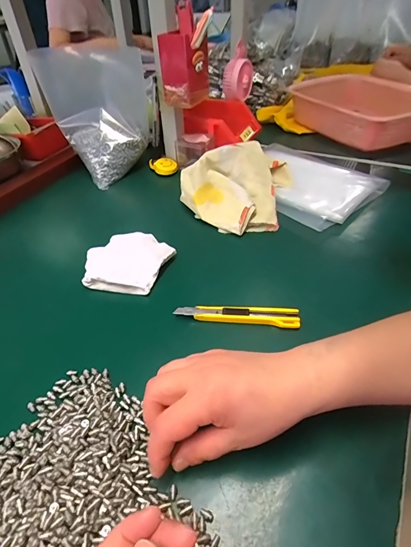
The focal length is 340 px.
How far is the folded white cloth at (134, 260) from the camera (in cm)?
44.4
